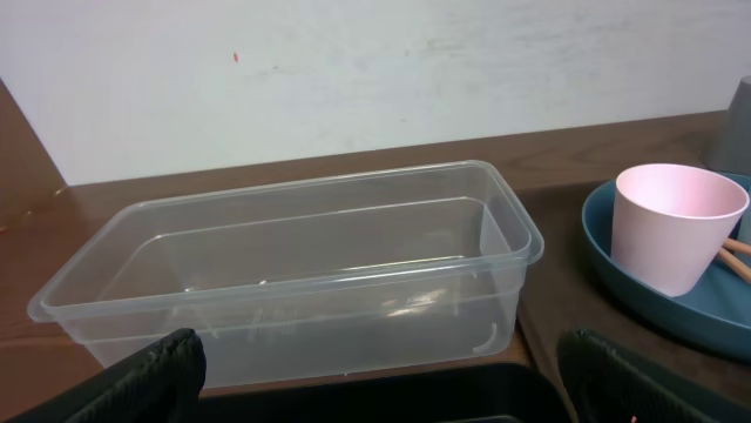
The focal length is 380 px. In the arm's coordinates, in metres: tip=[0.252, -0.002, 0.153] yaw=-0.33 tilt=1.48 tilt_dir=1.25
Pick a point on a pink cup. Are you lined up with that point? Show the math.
Pink cup: pixel (682, 205)
Spot straight below the gripper: below the picture
Error right in the picture ≈ 0.221 m
Error up in the picture ≈ 0.182 m
Picture right, in the arm's axes = (cos(yaw), sin(yaw)) = (cos(-0.33), sin(-0.33)) = (0.946, -0.324)
Picture up, in the arm's axes = (-sin(yaw), cos(yaw)) = (0.324, 0.946)
Move = error right * picture right + error up * picture up = 0.221 * (0.946, -0.324) + 0.182 * (0.324, 0.946) = (0.268, 0.101) m
Target = tip + move = (0.252, -0.002) + (0.268, 0.101) = (0.520, 0.099) m
Distance to move = sqrt(0.268^2 + 0.101^2) = 0.286 m
Lined up (within 0.02 m)? 0.286 >= 0.02, so no
